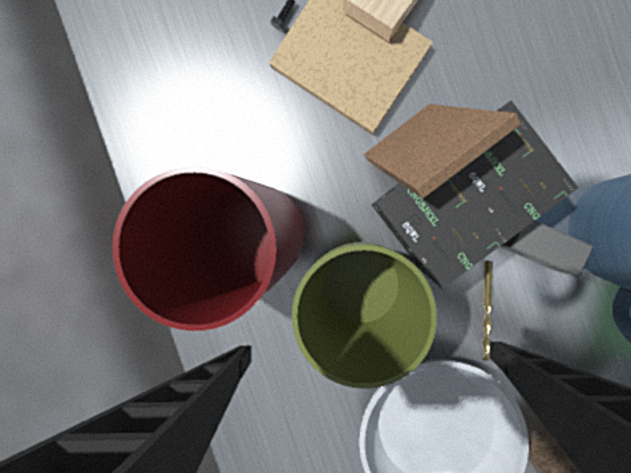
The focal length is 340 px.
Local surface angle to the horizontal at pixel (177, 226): 90°
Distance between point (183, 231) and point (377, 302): 15.1 cm
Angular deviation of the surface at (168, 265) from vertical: 0°
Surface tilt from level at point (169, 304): 90°
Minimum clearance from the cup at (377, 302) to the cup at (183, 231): 1.3 cm
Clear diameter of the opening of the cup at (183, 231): 7.7 cm
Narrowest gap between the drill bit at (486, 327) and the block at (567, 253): 1.3 cm
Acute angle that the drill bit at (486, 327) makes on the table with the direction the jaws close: 88°
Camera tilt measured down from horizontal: 82°
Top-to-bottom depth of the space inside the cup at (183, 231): 9.8 cm
